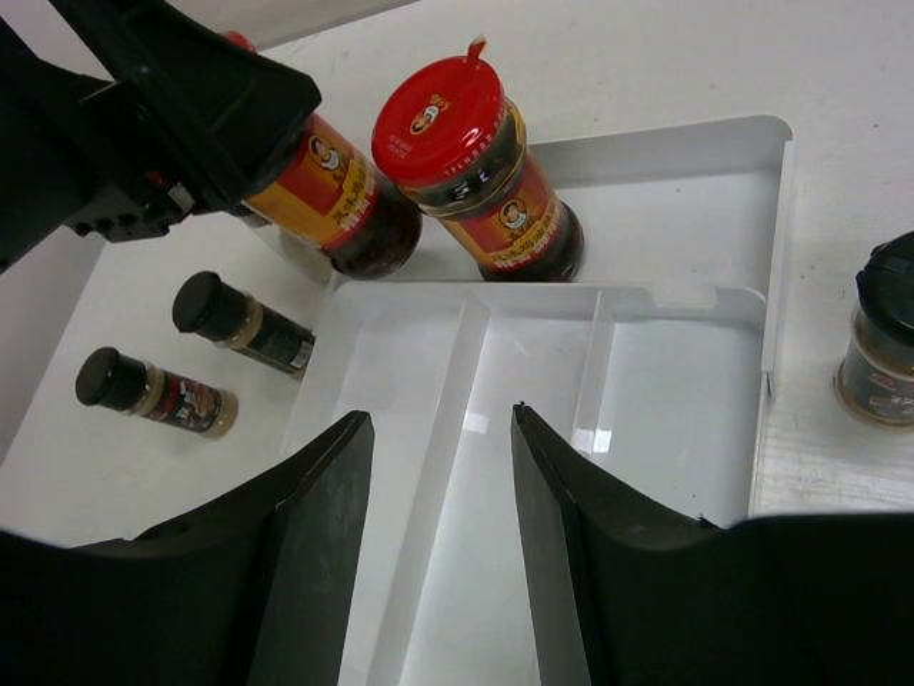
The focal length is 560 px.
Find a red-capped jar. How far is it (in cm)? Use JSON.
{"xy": [449, 139], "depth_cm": 23.4}
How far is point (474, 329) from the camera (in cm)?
34.0
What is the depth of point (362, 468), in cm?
13.9
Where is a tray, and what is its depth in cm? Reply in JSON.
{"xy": [643, 358], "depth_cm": 29.9}
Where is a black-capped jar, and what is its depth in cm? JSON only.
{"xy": [124, 385], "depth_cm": 36.7}
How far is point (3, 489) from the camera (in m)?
0.57
